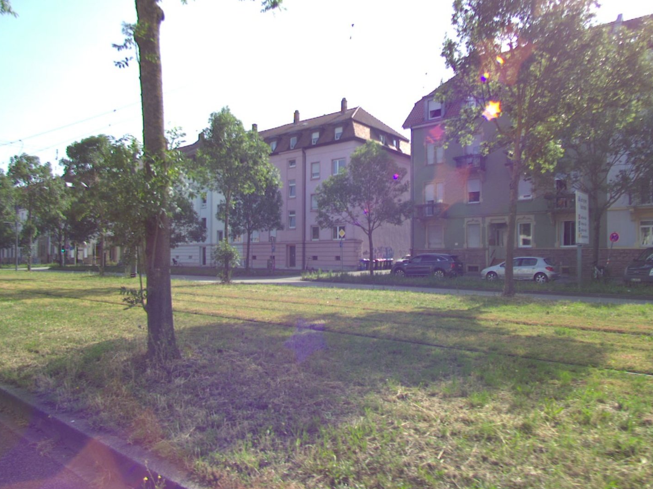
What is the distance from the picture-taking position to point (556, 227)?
1247 inches

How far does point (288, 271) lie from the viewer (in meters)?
47.3

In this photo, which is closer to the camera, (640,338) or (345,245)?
(640,338)

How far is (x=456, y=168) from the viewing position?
3642cm

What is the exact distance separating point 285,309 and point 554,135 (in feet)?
29.9

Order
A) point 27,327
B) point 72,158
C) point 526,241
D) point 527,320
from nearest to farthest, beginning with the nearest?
point 27,327 → point 527,320 → point 72,158 → point 526,241

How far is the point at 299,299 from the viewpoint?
13959 mm

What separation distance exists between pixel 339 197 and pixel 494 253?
13.3 m

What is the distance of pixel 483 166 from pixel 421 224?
649 cm

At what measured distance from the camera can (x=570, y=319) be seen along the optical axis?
358 inches

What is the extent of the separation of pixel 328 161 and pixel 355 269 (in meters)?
10.7

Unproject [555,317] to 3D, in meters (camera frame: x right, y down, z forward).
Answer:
(4.80, 1.49, 9.61)

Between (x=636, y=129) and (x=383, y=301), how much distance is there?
1537 cm

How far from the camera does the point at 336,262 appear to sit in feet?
144

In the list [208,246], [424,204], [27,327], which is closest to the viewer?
[27,327]

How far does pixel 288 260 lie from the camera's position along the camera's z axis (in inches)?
1880

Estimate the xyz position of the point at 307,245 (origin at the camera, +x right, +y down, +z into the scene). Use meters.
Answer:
(-1.93, 0.13, 46.18)

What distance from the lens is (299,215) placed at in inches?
1833

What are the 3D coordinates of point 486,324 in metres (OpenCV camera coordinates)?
(3.01, 1.46, 8.62)

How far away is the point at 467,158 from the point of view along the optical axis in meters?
34.6

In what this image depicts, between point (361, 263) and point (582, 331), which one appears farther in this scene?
point (361, 263)

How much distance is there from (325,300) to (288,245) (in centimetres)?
3398

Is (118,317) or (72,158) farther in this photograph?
(72,158)
